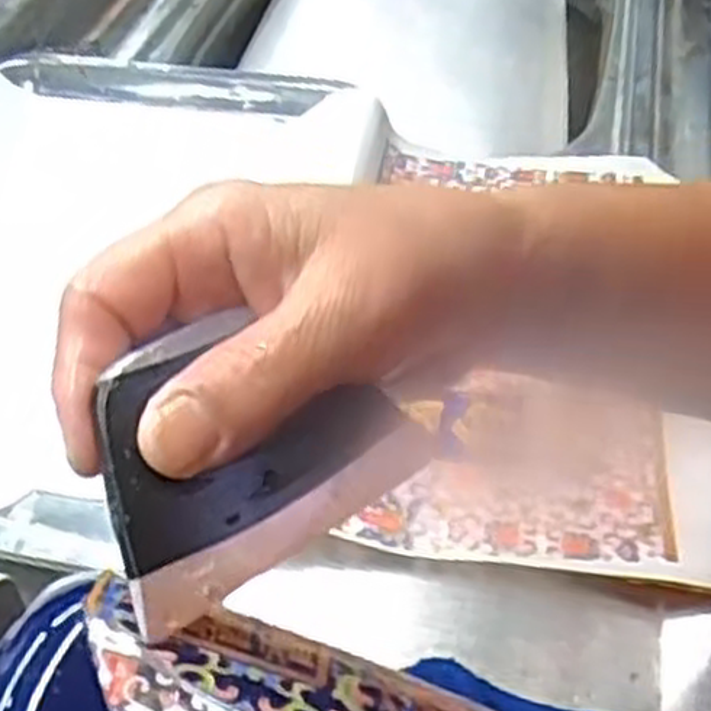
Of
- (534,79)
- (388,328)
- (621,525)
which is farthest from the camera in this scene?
(534,79)

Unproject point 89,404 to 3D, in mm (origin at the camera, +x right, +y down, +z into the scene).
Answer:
(-61, 11, 242)

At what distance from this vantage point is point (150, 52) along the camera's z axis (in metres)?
0.725

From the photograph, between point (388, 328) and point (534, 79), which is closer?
point (388, 328)

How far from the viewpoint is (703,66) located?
679 millimetres

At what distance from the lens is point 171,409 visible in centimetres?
23.2

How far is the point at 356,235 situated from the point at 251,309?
32 mm

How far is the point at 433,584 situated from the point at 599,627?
2.45 inches

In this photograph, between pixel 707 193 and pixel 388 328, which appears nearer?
pixel 388 328

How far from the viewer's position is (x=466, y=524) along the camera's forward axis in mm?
416

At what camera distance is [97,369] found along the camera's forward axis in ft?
0.802

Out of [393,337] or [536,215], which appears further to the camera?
[536,215]

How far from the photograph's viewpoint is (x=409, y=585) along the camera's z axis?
40.7 cm

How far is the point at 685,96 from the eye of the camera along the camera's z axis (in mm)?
653

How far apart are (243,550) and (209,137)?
1.425 feet

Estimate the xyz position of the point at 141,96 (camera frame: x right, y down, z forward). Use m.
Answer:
(-0.130, -0.157, 0.633)

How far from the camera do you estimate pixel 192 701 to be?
22.0cm

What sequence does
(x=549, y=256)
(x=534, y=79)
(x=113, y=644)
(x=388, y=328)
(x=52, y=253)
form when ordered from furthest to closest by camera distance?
(x=534, y=79), (x=52, y=253), (x=549, y=256), (x=388, y=328), (x=113, y=644)

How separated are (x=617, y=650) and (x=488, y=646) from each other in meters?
0.046

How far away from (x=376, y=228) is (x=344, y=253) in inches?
0.43

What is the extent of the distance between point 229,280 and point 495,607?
0.201 metres

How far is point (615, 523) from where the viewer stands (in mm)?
417

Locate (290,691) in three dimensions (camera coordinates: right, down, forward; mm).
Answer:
(-14, 71, 230)
